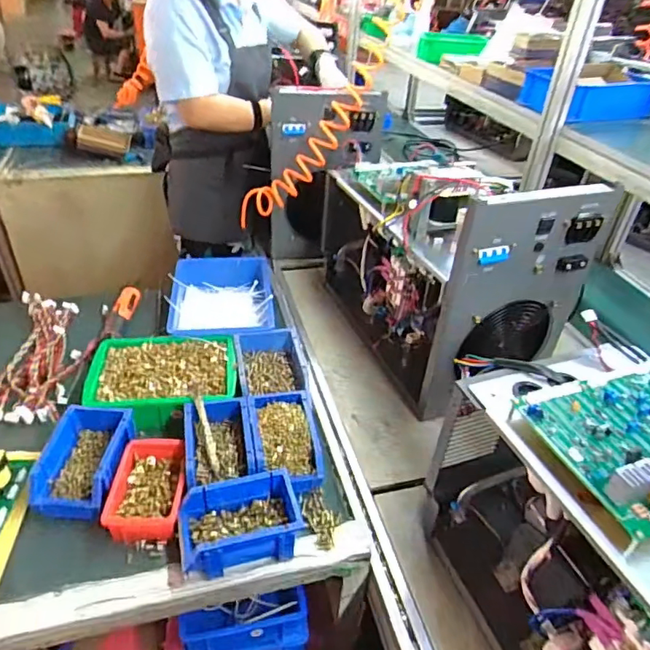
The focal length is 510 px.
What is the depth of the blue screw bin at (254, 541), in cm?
71.4
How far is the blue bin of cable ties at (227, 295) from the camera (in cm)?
113.8
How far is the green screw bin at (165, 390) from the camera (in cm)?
93.5
